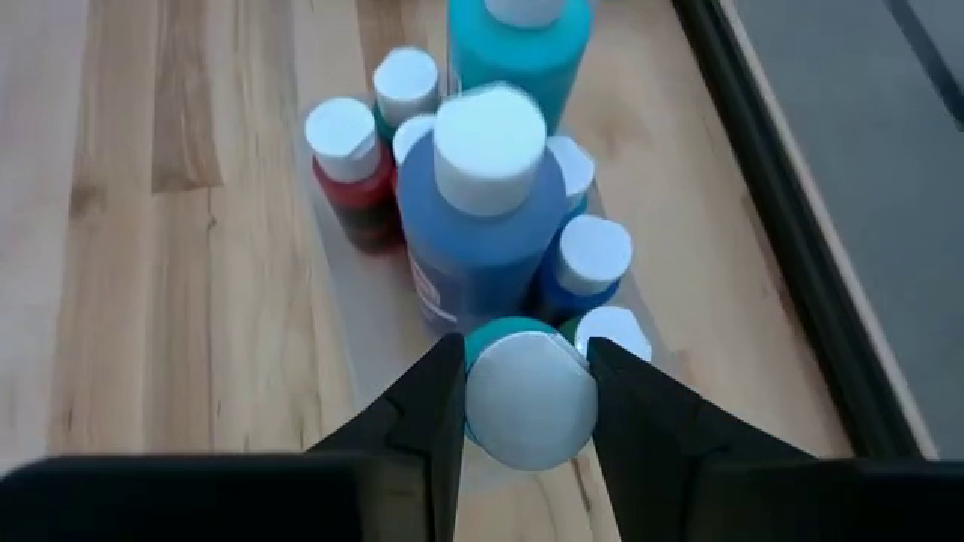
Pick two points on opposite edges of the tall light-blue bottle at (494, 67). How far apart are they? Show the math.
Actual size ~ 4.6 cm
Edge pixels: (449, 67), (579, 67)
Size in pixels = 579 - 449 = 130 px
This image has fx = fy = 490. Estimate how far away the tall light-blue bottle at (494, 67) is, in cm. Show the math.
Depth = focal length * actual size / size in pixels = 490 * 4.6 / 130 = 17.3 cm
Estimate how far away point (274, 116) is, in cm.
30.6
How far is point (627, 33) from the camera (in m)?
0.346
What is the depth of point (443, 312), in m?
0.191
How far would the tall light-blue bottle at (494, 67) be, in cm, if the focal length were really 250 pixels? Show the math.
Depth = focal length * actual size / size in pixels = 250 * 4.6 / 130 = 8.8 cm
